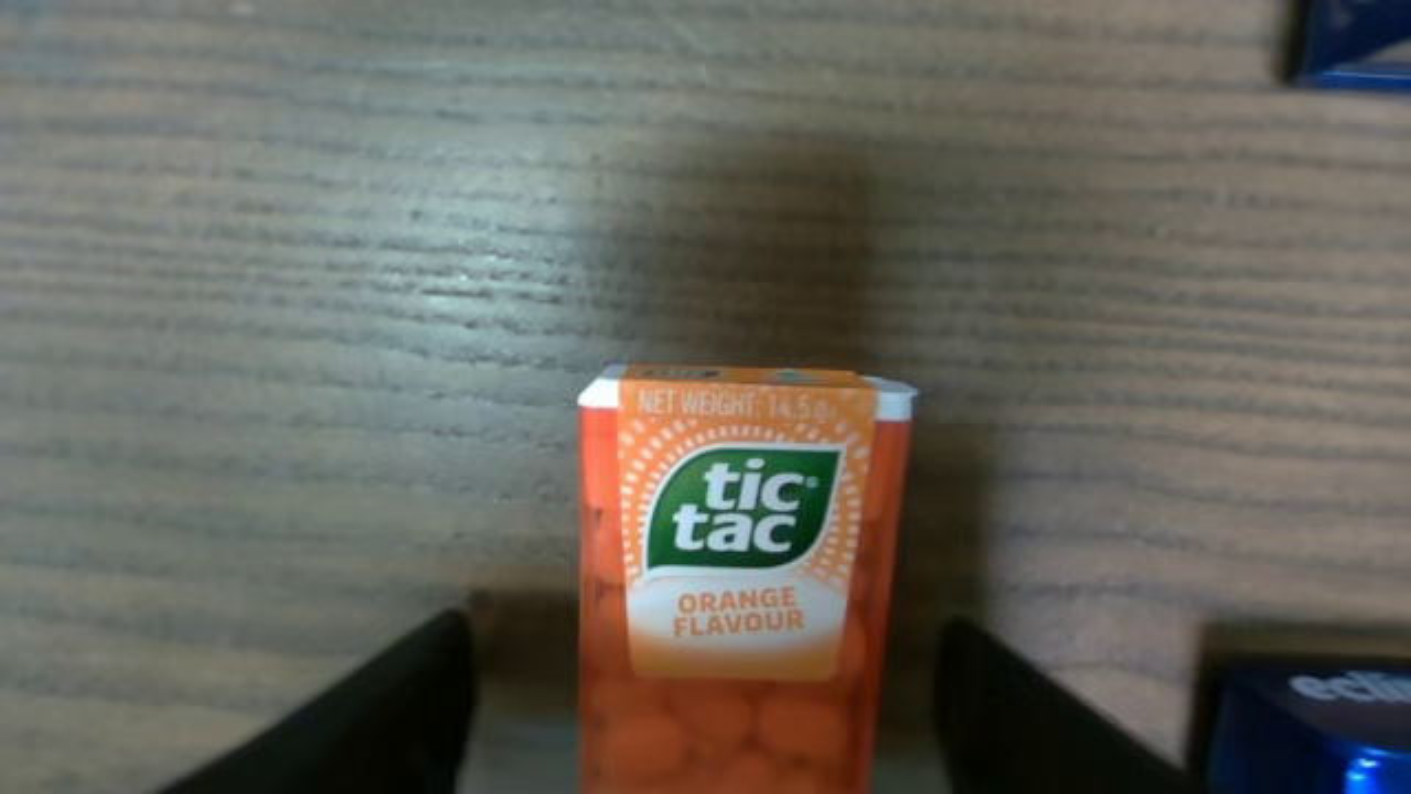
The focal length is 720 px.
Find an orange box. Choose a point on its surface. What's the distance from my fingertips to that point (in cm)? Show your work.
Where the fingertips would meet: pixel (691, 663), depth ≈ 9.6 cm
Orange box: pixel (741, 459), depth ≈ 7.0 cm
Forward = object depth - fingertip depth = 7.0 - 9.6 = -2.6 cm
Right of the fingertips ≈ 0.5 cm
Down from the fingertips ≈ -3.0 cm
Total distance = sqrt(forward^2 + right^2 + down^2) = sqrt((-2.6)^2 + 0.5^2 + (-3.0)^2) = 4.0 cm
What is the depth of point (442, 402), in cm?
9.2
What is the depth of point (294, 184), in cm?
8.7
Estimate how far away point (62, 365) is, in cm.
8.9
